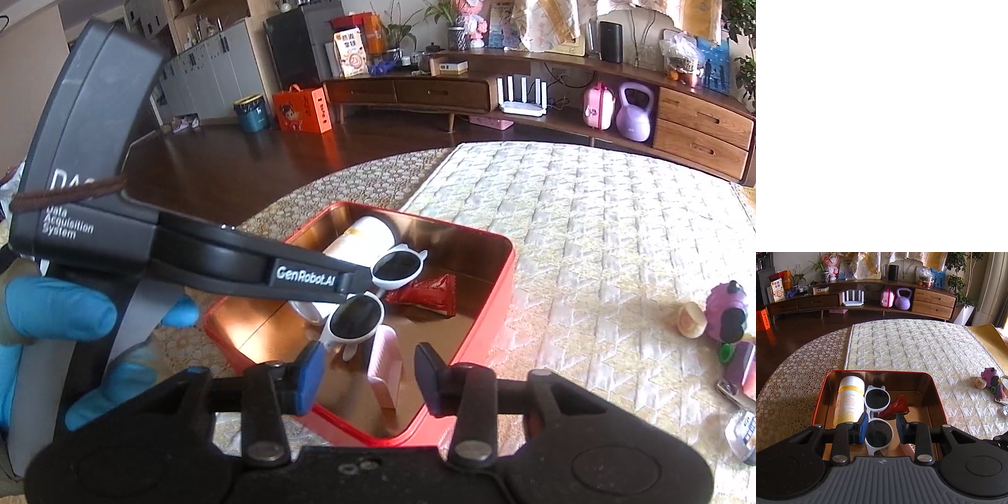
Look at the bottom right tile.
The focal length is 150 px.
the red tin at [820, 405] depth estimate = 19.5 cm
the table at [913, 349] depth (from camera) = 40.4 cm
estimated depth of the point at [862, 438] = 9.7 cm
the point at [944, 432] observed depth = 8.1 cm
